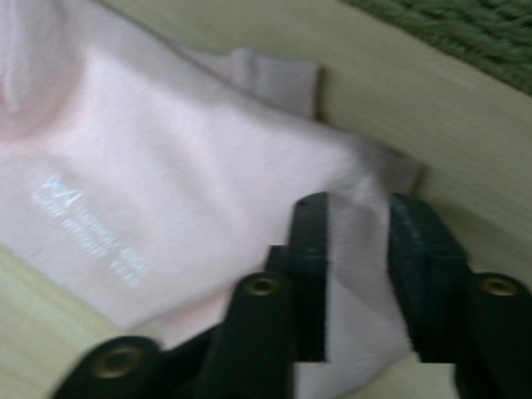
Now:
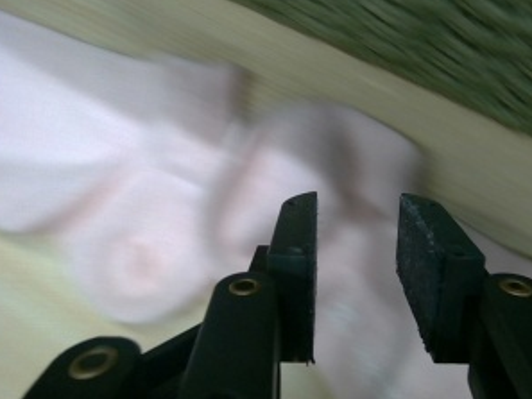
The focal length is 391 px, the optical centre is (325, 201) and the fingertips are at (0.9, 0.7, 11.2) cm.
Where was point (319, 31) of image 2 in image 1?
[398, 16]
